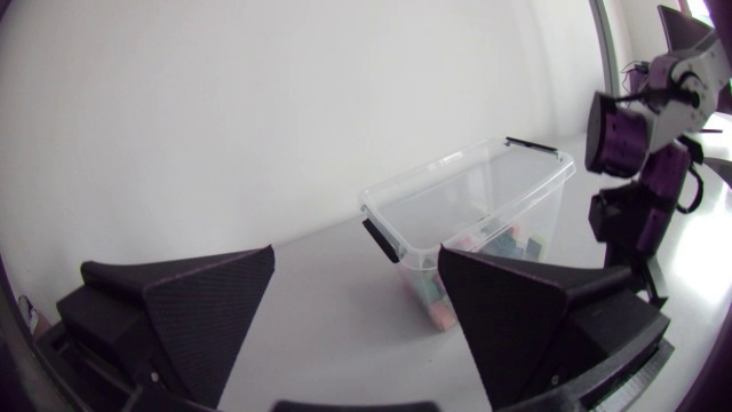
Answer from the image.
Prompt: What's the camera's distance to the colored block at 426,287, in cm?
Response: 26.0 centimeters.

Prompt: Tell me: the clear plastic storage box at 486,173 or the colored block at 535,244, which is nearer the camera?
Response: The colored block.

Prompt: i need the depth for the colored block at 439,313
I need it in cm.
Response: 28.5 centimeters.

